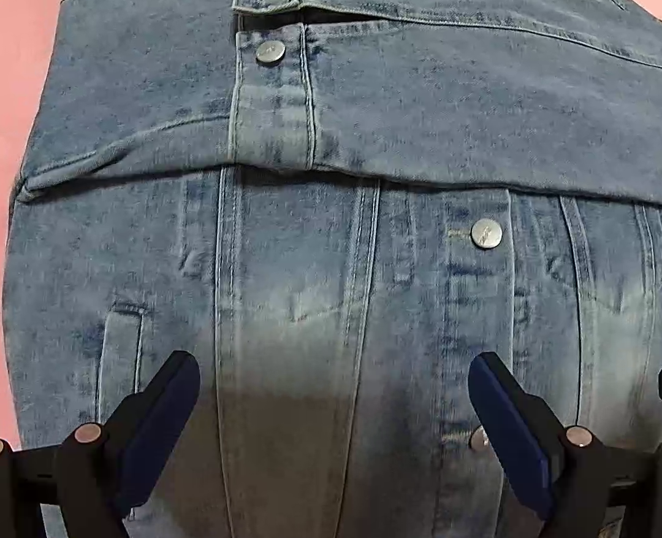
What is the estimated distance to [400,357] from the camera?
18.2 cm

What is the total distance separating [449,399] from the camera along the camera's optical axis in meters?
0.179

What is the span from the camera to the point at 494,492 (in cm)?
17.1

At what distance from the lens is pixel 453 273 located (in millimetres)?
186

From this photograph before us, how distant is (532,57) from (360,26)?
12.0 centimetres

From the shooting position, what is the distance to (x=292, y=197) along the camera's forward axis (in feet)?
0.610

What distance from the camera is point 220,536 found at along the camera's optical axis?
0.165m

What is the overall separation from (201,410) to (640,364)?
0.268 meters

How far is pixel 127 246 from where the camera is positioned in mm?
179

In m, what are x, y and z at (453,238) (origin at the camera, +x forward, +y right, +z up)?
(0.188, 0.063, 0.016)

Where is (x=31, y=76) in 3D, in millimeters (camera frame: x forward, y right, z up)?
(189, -224, 142)

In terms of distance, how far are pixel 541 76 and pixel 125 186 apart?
26.8 cm

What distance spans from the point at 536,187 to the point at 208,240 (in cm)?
18.2

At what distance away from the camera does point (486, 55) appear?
0.201m

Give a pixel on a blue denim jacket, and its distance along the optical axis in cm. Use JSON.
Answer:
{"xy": [363, 116], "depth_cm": 18.9}
